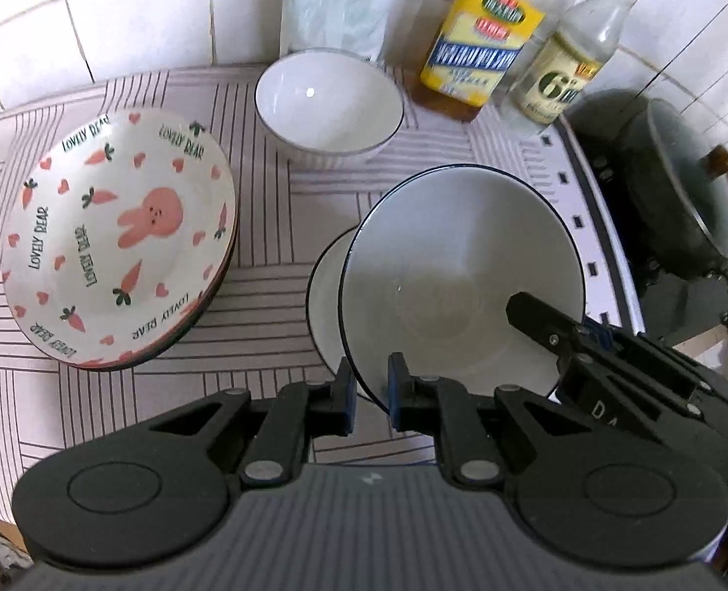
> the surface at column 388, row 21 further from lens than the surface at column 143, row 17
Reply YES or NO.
YES
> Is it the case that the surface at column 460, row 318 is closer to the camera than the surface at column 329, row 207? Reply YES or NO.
YES
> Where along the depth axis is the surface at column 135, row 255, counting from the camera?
8.7 inches
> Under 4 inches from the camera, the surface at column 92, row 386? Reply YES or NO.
NO
